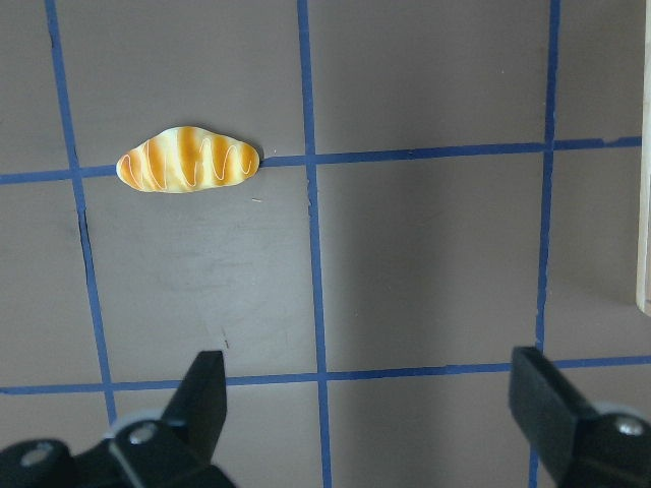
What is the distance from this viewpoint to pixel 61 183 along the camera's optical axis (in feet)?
1.591

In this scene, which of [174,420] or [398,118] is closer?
[174,420]

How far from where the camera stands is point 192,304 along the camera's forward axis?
0.514 metres

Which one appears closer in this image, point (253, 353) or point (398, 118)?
point (398, 118)

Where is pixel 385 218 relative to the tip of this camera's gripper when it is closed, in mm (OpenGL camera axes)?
(42, 64, -335)

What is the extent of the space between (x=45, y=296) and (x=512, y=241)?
0.502 meters

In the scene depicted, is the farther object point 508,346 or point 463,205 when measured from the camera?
point 508,346

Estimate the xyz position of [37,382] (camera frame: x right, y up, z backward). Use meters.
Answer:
(-0.334, -0.158, -0.534)

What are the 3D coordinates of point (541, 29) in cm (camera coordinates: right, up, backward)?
(19.9, 20.4, -45.4)

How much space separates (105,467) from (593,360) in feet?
1.819

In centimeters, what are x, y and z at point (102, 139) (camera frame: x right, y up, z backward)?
(-23.2, 10.3, -47.6)

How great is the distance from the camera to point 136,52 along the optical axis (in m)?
0.458

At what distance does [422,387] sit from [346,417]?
9.3 centimetres

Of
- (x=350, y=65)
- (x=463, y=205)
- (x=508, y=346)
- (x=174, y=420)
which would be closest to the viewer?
(x=174, y=420)

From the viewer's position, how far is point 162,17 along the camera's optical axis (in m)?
0.452

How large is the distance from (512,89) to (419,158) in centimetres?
11.0

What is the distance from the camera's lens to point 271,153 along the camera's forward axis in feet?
1.572

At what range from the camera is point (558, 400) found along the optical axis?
0.114m

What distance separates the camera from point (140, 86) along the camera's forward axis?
46.5cm

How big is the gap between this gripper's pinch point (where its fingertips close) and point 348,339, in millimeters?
371

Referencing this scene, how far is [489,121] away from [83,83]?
0.401 metres

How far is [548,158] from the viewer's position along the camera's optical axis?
1.578ft

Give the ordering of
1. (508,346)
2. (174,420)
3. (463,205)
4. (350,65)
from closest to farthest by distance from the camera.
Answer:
(174,420) < (350,65) < (463,205) < (508,346)

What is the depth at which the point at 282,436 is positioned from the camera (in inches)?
21.63

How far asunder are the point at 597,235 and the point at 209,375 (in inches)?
19.14

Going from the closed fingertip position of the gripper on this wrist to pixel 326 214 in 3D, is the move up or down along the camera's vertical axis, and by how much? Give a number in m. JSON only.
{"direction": "up", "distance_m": 0.068}

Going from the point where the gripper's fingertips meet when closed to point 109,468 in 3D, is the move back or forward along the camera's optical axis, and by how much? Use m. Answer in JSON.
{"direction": "back", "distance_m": 0.065}
